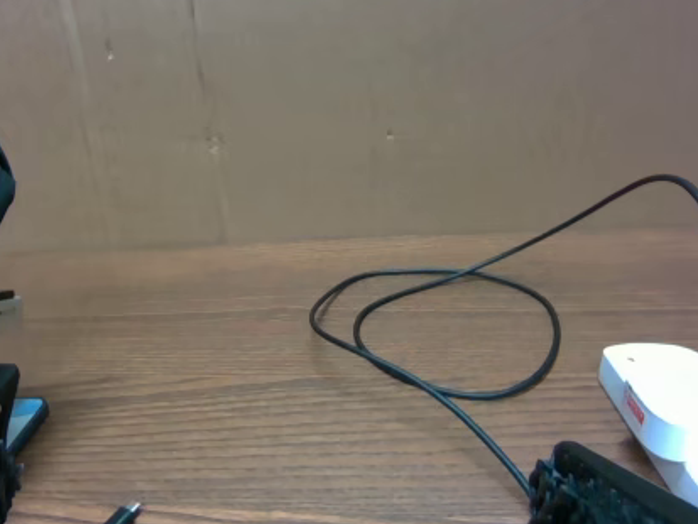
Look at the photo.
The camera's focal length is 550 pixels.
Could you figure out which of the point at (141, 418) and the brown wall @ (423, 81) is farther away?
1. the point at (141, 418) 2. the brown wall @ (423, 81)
2.
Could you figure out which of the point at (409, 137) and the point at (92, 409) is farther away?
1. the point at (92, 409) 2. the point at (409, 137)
2.
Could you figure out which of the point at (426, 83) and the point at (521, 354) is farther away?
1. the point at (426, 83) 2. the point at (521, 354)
1.
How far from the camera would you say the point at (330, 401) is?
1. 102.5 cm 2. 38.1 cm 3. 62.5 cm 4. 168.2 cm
2.
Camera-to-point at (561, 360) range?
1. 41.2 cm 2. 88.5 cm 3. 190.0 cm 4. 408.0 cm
1.
